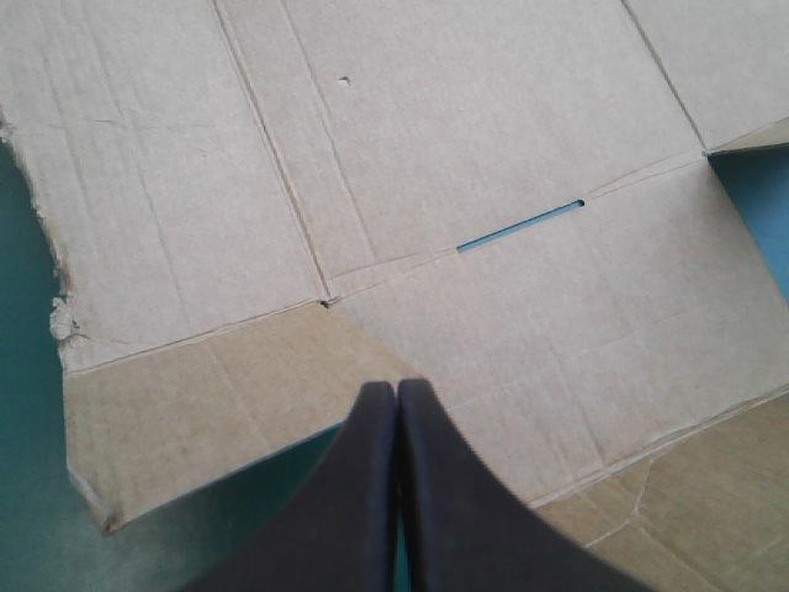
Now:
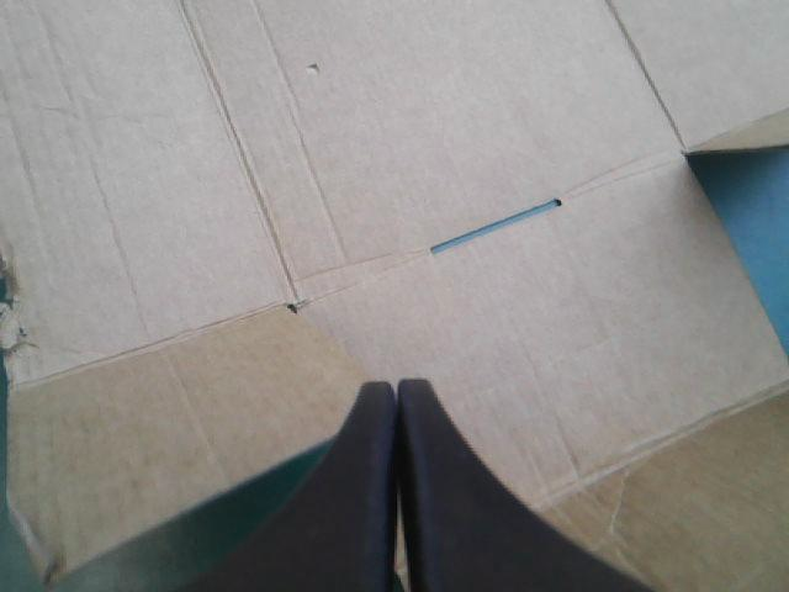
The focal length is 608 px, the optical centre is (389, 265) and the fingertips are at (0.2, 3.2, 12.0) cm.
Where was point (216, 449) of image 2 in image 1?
[257, 421]
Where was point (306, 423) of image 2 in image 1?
[341, 399]
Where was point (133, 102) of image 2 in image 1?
[176, 114]
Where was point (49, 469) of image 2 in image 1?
[105, 440]
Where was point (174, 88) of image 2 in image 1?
[214, 100]
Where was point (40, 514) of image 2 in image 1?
[97, 476]
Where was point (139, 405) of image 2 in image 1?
[185, 387]
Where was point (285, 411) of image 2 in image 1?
[321, 389]
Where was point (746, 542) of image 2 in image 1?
[767, 515]
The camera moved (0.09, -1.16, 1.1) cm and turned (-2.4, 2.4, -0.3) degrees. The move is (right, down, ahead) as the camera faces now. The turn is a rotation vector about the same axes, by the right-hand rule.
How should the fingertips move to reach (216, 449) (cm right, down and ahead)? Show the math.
Match in image 1: (257, 421)
Lens distortion: small
With the camera's turn undone = (257, 421) rotated by (2.4, -2.4, 0.3) degrees = (231, 395)
Disparity in y = 395 − 449 = -54 px
Pixels from centre = 395 − 265 = 130 px
Depth = (focal length × move down − pixels from centre × move ahead) / disparity = (608 × (-1.16) − 130 × 1.1) / (-54) = (-705.28 − 143) / (-54) = -848.28 / (-54) = 15.7 cm
Right of the camera = (x − centre x) × depth / focal length = (216 − 389) × 15.7 / 608 = -4.5 cm
Down from the camera = (y − centre y) × depth / focal length = (449 − 265) × 15.7 / 608 = 4.8 cm
From the fingertips = (right, down, depth) − fingertips = (-4.5, 4.8, 15.7) − (0.2, 3.2, 12.0) = (-4.7, 1.6, 3.7) cm
Between the fingers? no
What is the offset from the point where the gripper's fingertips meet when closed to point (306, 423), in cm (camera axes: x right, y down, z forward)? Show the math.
Match in image 1: (341, 399)
Lens distortion: small
With the camera's turn undone = (341, 399) rotated by (2.4, -2.4, 0.3) degrees = (315, 373)
Disparity in y = 373 − 423 = -50 px
Pixels from centre = 373 − 265 = 108 px
Depth = (focal length × move down − pixels from centre × move ahead) / disparity = (608 × (-1.16) − 108 × 1.1) / (-50) = (-705.28 − 118.8) / (-50) = -824.08 / (-50) = 16.5 cm
Right of the camera = (x − centre x) × depth / focal length = (306 − 389) × 16.5 / 608 = -2.3 cm
Down from the camera = (y − centre y) × depth / focal length = (423 − 265) × 16.5 / 608 = 4.3 cm
From the fingertips = (right, down, depth) − fingertips = (-2.3, 4.3, 16.5) − (0.2, 3.2, 12.0) = (-2.5, 1.1, 4.5) cm
Between the fingers? no
